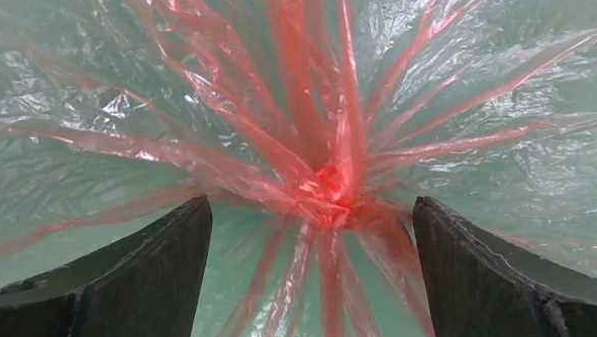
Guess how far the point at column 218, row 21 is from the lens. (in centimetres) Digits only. 15.7
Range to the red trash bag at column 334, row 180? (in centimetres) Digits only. 15.3
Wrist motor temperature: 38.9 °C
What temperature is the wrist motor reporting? 38.9 °C
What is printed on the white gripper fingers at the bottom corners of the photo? The gripper fingers are black, not white, and no printing is visible on them.
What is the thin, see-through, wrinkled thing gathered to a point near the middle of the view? A plastic bag
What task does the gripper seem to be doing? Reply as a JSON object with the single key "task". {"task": "grasping a gathered plastic bag"}
